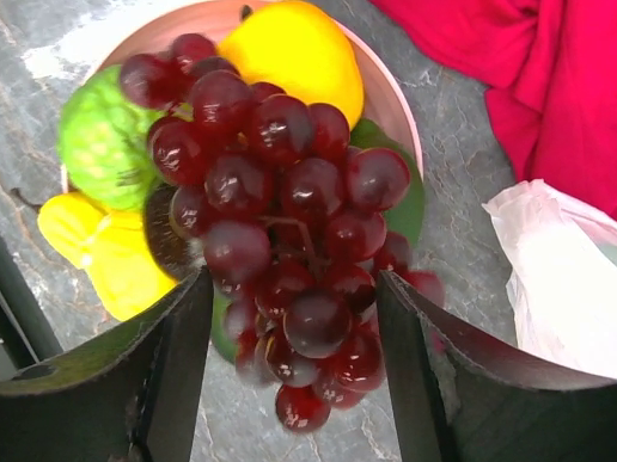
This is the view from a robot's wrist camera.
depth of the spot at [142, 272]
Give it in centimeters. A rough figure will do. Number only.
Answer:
23
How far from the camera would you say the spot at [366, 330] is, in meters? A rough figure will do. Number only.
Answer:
0.15
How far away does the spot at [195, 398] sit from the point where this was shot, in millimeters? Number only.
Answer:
125
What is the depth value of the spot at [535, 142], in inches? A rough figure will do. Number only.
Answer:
11
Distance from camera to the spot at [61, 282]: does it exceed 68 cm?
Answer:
No
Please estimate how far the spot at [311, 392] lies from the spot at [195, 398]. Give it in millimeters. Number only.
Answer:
48
